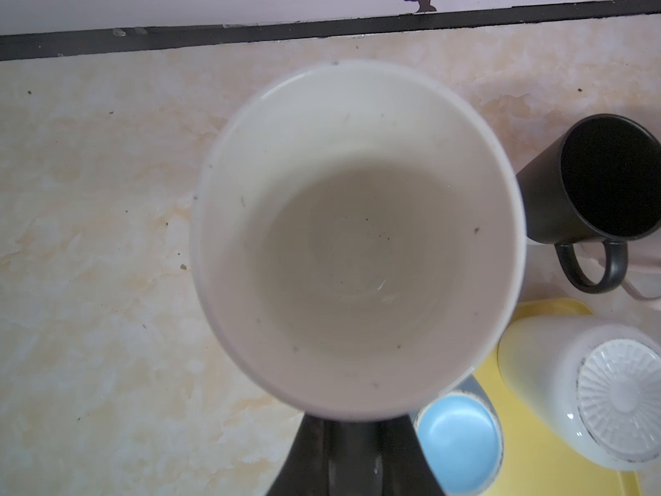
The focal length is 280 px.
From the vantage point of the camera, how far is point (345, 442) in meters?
0.07

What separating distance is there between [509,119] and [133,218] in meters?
0.42

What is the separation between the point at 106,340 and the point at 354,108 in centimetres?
32.2

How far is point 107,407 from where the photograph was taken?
0.905ft

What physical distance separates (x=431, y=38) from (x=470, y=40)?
4.7 cm

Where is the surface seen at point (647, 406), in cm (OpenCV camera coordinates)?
(21.4, 10.1, 17.4)

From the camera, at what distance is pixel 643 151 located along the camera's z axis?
0.622 ft

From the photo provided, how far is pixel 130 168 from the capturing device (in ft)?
0.99

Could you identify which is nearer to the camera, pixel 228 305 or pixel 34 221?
pixel 228 305

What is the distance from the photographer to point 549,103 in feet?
0.97

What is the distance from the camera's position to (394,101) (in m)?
0.07

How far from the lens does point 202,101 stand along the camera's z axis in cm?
31.0

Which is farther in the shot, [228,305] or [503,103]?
[503,103]

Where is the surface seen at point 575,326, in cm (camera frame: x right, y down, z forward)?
(18.1, 5.4, 19.2)

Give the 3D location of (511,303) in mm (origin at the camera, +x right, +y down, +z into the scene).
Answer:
(42, 12, 62)

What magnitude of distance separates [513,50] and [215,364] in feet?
1.51

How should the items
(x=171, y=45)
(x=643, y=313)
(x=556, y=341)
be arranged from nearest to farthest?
(x=556, y=341), (x=643, y=313), (x=171, y=45)

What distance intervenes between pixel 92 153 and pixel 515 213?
0.39m

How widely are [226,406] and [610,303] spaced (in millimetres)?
396

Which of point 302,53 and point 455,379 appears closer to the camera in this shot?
point 455,379

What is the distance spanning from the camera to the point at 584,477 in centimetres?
24.8

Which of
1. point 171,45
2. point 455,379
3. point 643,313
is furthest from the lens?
point 171,45

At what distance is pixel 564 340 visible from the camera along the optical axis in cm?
18.8
